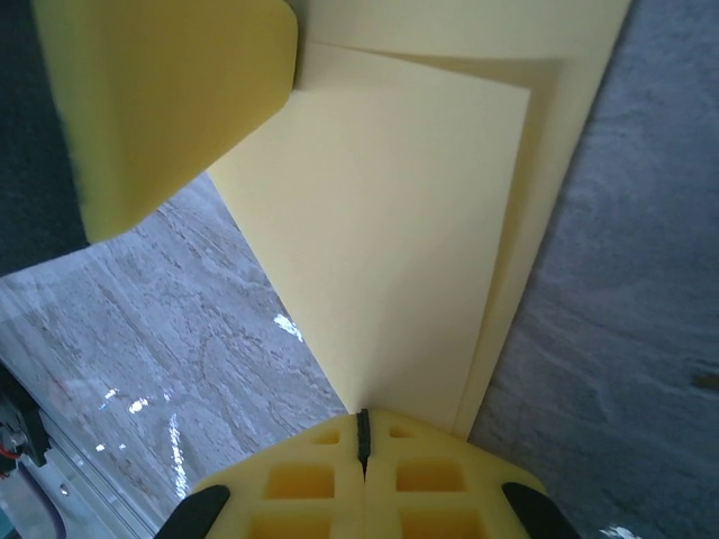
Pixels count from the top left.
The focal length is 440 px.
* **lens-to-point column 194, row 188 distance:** 10.2 cm
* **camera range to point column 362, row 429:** 8.2 cm
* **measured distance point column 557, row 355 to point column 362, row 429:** 3.8 cm
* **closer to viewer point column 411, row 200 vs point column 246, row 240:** point column 411, row 200
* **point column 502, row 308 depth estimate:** 6.6 cm
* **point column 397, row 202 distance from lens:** 7.1 cm
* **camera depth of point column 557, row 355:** 6.4 cm
